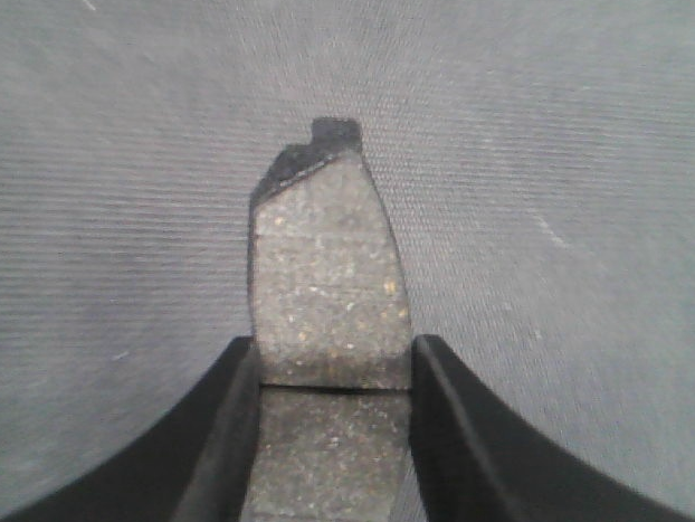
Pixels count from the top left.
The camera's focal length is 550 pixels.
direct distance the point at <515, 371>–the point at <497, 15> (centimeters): 13.7
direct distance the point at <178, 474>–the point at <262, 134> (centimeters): 13.8
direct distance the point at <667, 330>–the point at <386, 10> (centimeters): 16.7
